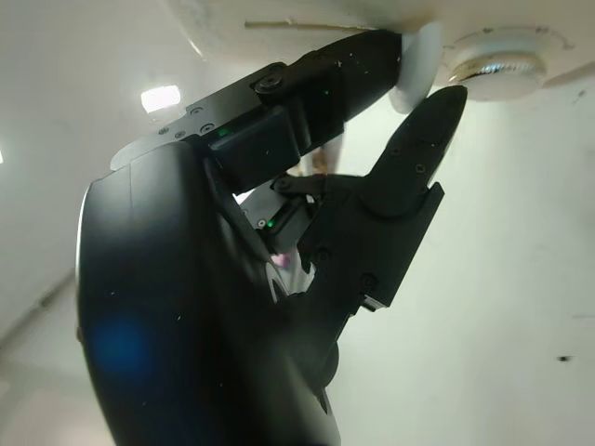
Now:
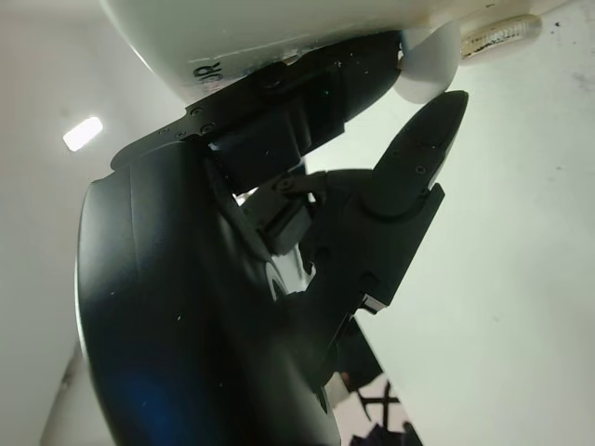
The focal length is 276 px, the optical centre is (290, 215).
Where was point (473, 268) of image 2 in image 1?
[440, 335]
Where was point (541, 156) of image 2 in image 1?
[533, 227]
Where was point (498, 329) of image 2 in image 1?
[442, 413]
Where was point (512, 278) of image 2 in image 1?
[471, 357]
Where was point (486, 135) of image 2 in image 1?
[490, 193]
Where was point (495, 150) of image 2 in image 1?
[494, 211]
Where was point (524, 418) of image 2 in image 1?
out of view
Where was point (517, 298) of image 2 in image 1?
[469, 382]
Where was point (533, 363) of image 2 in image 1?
out of view
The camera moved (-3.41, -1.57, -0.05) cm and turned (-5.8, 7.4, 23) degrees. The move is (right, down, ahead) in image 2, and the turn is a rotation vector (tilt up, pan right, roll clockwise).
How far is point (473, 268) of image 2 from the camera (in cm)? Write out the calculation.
In image 1: (440, 335)
Lens distortion: small
Corrected for the turn = (440, 335) rotated by (5.8, -7.4, -23) degrees = (420, 243)
Parallax in x = 420 − 473 = -53 px
Pixels from centre = 420 − 290 = 130 px
Depth = (focal length × move right − pixels from centre × move ahead) ÷ parallax = (276 × (-3.41) − 130 × (-0.05)) ÷ (-53) = (-941.16 − (-6.5)) ÷ (-53) = -934.66 ÷ (-53) = 17.6 cm
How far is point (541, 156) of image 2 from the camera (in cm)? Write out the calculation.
In image 1: (533, 227)
Lens distortion: small
Corrected for the turn = (533, 227) rotated by (5.8, -7.4, -23) degrees = (462, 118)
Parallax in x = 462 − 541 = -79 px
Pixels from centre = 462 − 290 = 172 px
Depth = (focal length × move right − pixels from centre × move ahead) ÷ parallax = (276 × (-3.41) − 172 × (-0.05)) ÷ (-79) = (-941.16 − (-8.6)) ÷ (-79) = -932.56 ÷ (-79) = 11.8 cm
